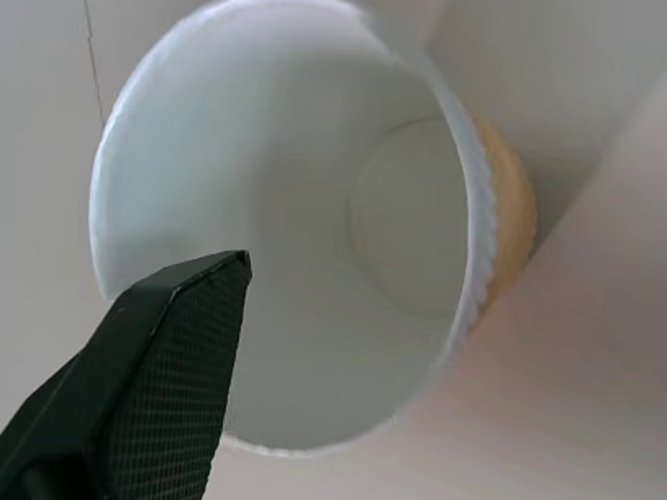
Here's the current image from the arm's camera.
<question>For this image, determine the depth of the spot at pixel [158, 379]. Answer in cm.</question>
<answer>7.1cm</answer>
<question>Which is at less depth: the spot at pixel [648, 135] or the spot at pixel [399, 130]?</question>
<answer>the spot at pixel [648, 135]</answer>
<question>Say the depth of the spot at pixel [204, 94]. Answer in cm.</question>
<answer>12.5cm</answer>
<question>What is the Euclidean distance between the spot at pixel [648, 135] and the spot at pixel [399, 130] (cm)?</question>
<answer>6.5cm</answer>
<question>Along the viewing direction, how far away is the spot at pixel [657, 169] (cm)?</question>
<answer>15.2cm</answer>
